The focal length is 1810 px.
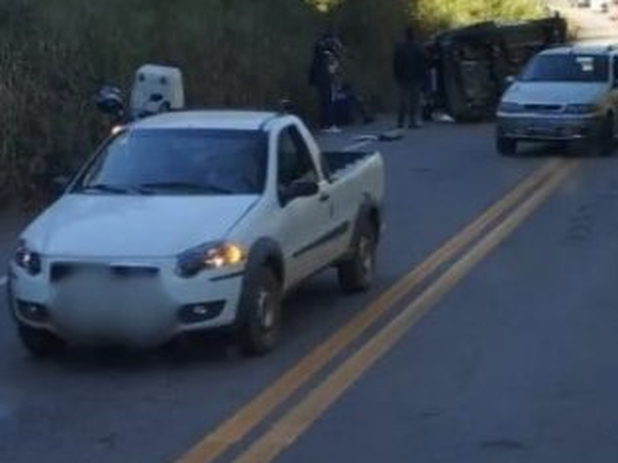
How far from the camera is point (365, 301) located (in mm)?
13262

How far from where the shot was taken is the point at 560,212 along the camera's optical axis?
19.0 meters

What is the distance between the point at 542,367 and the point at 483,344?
832mm

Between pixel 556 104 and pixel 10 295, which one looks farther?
pixel 556 104

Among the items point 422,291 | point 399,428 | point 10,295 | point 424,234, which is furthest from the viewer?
point 424,234

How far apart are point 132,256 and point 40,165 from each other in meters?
10.1

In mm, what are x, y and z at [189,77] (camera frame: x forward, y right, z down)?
(26929, -1778, -2287)

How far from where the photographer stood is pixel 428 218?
18496 mm

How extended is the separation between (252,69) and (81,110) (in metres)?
7.27

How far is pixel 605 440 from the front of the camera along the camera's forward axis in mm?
8940

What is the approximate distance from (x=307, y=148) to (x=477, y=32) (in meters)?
21.0

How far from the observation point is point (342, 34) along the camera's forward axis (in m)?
35.9

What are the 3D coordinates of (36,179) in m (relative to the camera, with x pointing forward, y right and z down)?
(20.53, -3.07, -0.59)

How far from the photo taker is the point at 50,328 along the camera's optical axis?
424 inches

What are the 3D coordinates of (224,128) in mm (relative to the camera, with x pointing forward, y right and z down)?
(12150, -565, -690)

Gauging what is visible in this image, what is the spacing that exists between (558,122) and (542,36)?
11.4 metres

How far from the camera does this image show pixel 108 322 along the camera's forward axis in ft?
34.9

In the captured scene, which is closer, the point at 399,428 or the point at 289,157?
the point at 399,428

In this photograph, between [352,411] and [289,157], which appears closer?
[352,411]

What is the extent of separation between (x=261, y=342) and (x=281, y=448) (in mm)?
2343

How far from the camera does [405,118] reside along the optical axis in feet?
103

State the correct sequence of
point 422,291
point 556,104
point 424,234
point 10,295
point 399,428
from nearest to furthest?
1. point 399,428
2. point 10,295
3. point 422,291
4. point 424,234
5. point 556,104

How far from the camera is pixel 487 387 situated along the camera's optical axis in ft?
33.7
